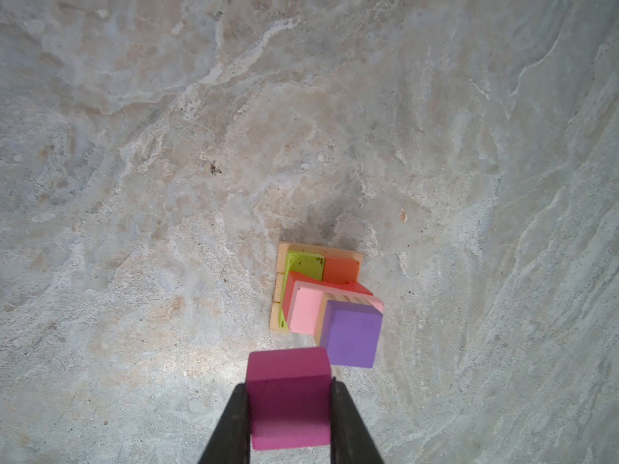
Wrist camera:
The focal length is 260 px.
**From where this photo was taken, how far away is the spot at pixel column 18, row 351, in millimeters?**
~199 millimeters

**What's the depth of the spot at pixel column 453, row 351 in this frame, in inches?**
~10.9 inches

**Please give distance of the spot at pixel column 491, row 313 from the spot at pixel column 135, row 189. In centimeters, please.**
~36.1 centimeters

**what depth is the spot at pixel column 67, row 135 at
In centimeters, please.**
~19.7 centimeters

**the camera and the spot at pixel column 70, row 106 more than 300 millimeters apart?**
no

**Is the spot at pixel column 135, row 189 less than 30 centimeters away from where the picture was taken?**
yes

